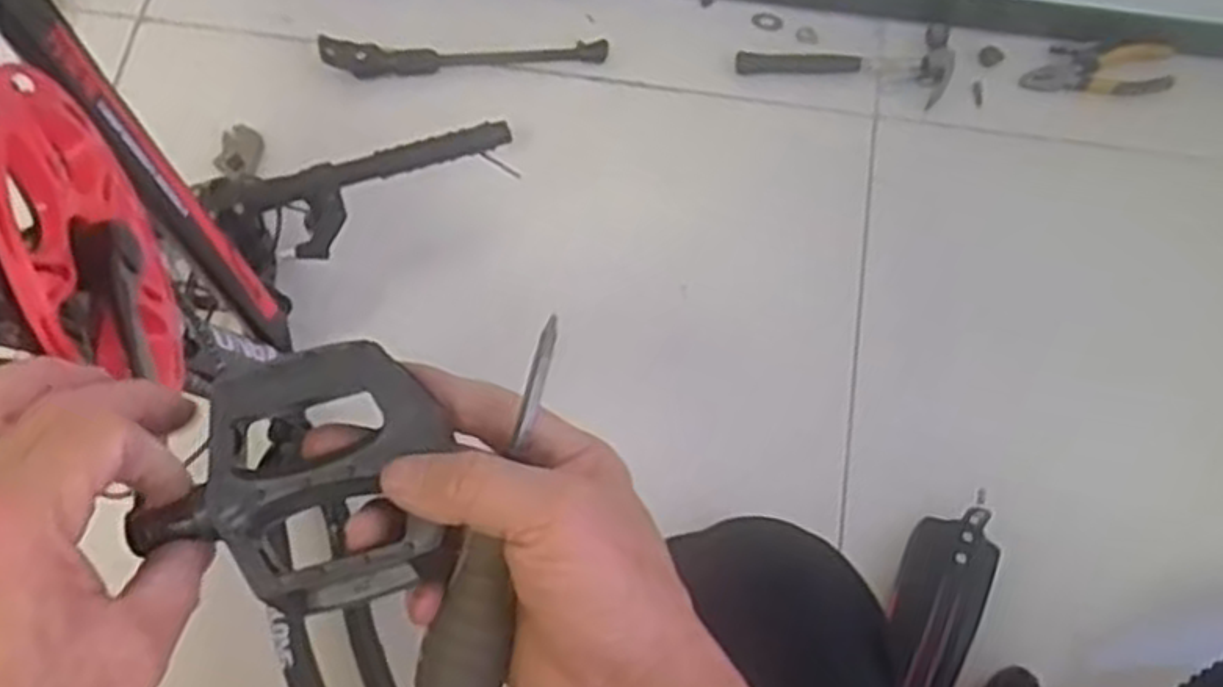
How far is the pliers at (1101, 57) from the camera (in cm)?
106.6
